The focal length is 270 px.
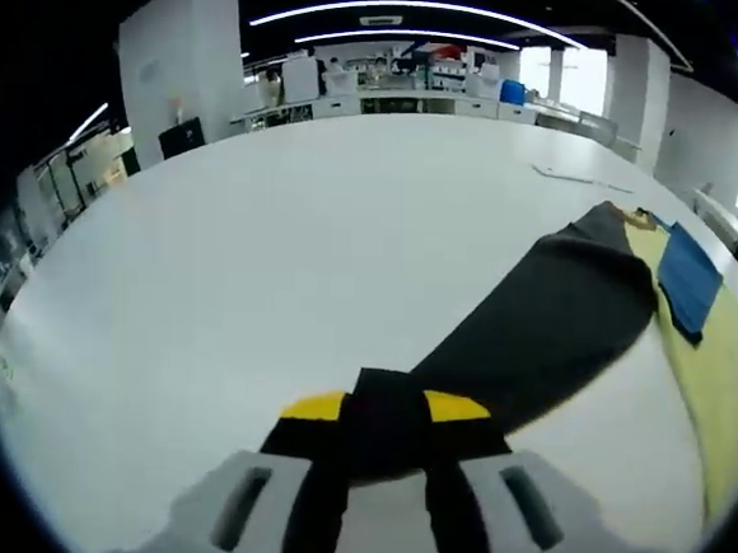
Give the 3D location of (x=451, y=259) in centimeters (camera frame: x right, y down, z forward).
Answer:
(6.6, -1.3, 20.9)

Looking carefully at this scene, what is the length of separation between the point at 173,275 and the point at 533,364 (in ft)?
1.042

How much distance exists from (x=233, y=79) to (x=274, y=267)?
2.791 meters

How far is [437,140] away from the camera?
50.9 centimetres

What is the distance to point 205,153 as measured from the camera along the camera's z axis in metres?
0.713

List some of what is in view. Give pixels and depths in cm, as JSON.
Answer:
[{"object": "dark grey sleeve", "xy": [547, 320], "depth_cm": 15.2}]

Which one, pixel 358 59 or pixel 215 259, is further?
pixel 358 59

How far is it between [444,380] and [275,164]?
46.6 cm

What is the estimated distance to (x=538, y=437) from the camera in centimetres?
9.9

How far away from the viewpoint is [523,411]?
0.367 feet

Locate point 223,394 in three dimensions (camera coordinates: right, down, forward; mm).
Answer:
(-88, 70, 133)

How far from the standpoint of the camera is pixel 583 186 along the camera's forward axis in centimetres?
34.3

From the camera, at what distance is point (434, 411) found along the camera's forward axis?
8.6 cm

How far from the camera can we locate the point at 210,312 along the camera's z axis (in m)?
0.184

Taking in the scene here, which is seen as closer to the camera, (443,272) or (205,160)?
(443,272)

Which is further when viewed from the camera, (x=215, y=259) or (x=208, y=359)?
(x=215, y=259)

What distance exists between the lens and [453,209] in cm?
27.1

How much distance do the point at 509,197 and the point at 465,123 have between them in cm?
53.5
